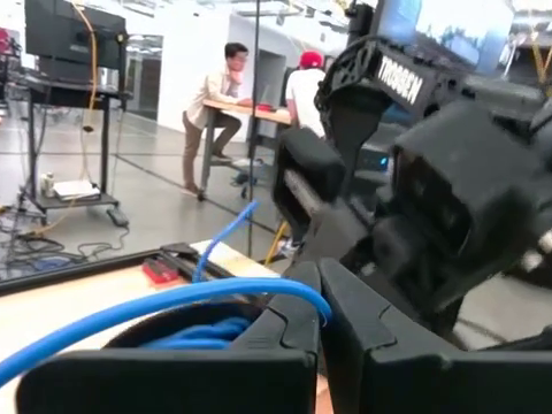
What is the range offset of the surface at [189, 200] behind the surface at [96, 301]? (in meters) Round it.
=> 2.89 m
Determine whether the surface at [455, 165] is located at a distance greater than 0.23 m from the camera. Return a boolean.
=> false
Range to the surface at [69, 228]? (in meters) Round it.
=> 2.57 m
Tell me how far into the scene the surface at [344, 147] sits, measured from the camera. (in meters) Round it.
=> 0.50 m
is the surface at [156, 29] further away than 10 m from cam
Return a boolean.
=> false
Estimate the real-world distance between the surface at [189, 200] and the surface at [344, 147]. (in meters) Round it.
=> 3.15 m
How far away from the viewer does the surface at [416, 136] sit? (in meters) Round it.
=> 0.15 m
Kindly provide the distance between the surface at [69, 228] and the surface at [96, 301]. (in meters) Round it.
=> 2.24 m
